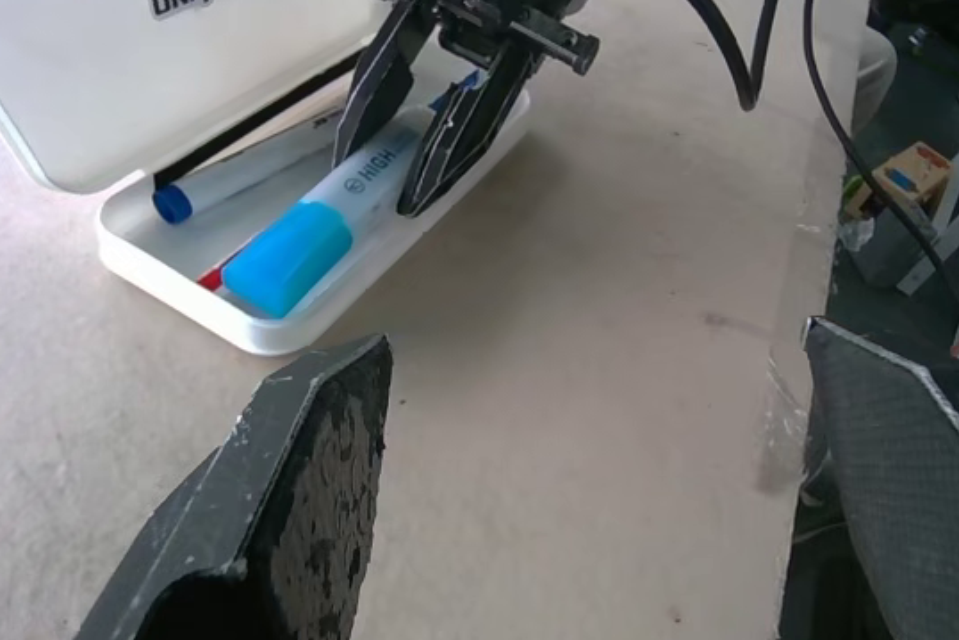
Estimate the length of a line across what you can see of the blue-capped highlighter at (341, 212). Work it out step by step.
Real size ~ 2.5 cm
Edges: (316, 185), (364, 236)
Size in the image = sqrt((364 - 316)**2 + (236 - 185)**2) = 70 px
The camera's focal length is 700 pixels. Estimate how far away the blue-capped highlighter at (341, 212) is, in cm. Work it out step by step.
Distance from the camera = focal length * real size / size in the image = 700 * 2.5 / 70 = 25.0 cm
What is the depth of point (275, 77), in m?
0.292
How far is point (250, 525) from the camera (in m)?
0.060
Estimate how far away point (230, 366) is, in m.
0.214
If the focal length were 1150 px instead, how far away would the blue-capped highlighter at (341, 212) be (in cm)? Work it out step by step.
Distance from the camera = focal length * real size / size in the image = 1150 * 2.5 / 70 = 41.1 cm
